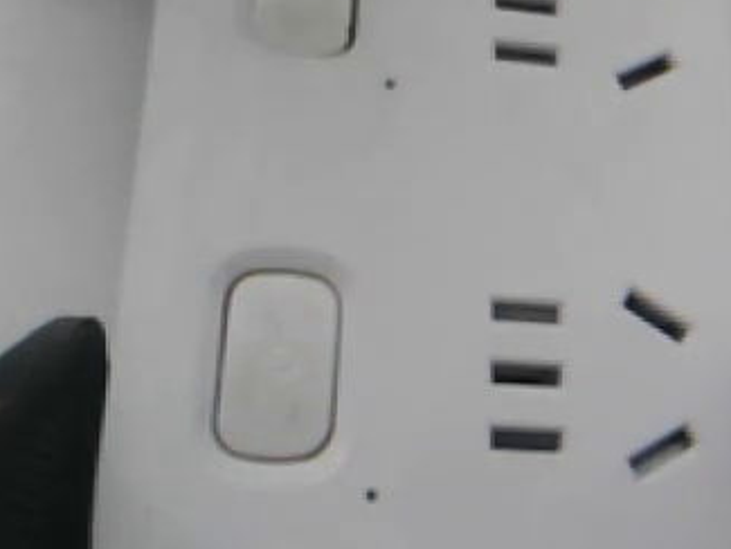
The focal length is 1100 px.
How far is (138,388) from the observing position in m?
0.110

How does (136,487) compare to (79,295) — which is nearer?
(136,487)

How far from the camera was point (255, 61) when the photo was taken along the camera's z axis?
0.117m

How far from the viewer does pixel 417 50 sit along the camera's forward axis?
119 millimetres

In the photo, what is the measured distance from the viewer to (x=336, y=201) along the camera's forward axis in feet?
0.377

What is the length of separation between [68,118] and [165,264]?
35 millimetres

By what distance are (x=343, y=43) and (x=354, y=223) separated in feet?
0.066

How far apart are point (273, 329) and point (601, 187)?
0.038 metres

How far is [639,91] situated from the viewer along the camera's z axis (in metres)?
0.122

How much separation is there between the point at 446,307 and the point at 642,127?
0.101ft

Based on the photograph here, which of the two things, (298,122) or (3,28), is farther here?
(3,28)

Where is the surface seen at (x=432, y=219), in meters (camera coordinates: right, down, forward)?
(0.007, -0.006, 0.116)

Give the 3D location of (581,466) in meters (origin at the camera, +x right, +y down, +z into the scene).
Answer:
(0.022, 0.019, 0.112)

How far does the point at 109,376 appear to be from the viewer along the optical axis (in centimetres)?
12.1

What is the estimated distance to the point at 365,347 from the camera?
11.2cm

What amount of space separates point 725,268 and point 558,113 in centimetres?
2.5

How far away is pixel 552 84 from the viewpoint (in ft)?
0.395

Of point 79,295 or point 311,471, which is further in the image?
point 79,295

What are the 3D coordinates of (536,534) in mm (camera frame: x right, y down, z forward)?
(17, 25, 110)

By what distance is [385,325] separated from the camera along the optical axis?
4.44 inches
